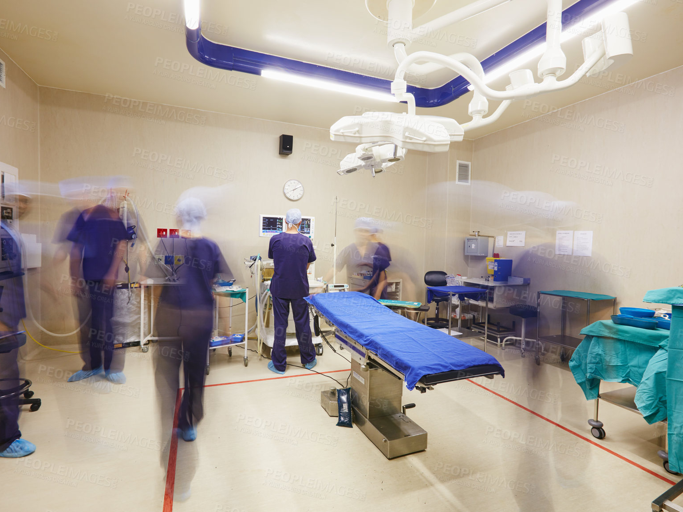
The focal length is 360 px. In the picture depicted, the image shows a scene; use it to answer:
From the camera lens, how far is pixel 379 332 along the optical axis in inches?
97.6

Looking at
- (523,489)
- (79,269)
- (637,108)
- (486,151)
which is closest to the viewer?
(523,489)

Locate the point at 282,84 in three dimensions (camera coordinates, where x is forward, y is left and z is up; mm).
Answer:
(3914, 650, 1868)

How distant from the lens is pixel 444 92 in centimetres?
427

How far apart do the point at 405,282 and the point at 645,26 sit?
4.01m

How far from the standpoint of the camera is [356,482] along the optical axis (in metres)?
2.18

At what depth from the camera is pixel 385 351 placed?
217cm

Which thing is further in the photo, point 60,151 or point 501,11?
point 60,151

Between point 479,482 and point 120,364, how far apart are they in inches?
135

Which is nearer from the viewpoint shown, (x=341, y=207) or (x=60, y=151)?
(x=60, y=151)

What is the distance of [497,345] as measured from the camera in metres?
5.01

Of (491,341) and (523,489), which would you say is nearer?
(523,489)

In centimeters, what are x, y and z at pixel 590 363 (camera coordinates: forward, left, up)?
(266, -179, -77)

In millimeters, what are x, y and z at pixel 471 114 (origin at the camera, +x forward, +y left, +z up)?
(2280, -812, 885)

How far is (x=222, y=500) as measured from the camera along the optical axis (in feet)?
6.52

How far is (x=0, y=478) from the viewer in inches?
81.6

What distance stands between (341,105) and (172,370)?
3.64 m

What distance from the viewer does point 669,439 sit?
6.25 feet

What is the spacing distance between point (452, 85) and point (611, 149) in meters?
1.94

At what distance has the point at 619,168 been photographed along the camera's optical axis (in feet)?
13.4

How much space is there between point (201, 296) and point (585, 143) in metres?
4.68

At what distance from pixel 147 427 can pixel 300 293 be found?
5.85ft

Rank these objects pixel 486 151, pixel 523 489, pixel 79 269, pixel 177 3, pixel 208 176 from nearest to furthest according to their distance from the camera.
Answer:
pixel 523 489 < pixel 177 3 < pixel 79 269 < pixel 208 176 < pixel 486 151
